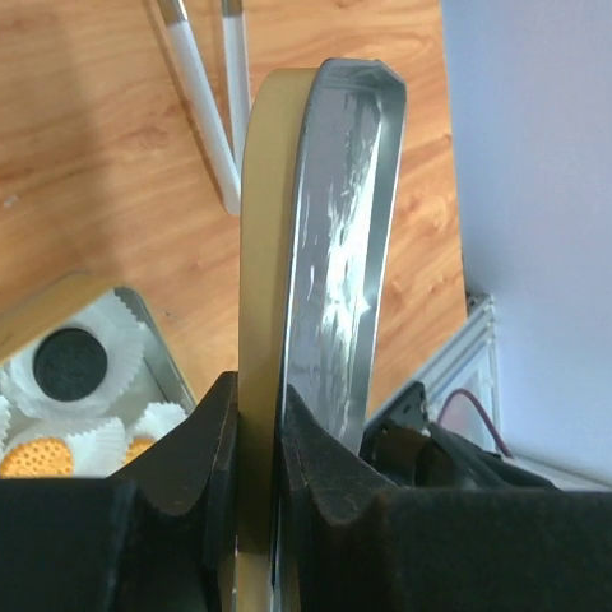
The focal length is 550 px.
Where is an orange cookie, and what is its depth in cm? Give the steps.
Location: (40, 458)
Opposite edges: (4, 457), (72, 457)
Span in the image = 72 - 4 = 68 px
True span ≈ 4.2 cm
Distance from the camera = focal length × true span / span in the image = 550 × 4.2 / 68 = 34.0 cm
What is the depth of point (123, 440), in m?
0.374
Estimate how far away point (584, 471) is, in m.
0.858
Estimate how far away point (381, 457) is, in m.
0.613
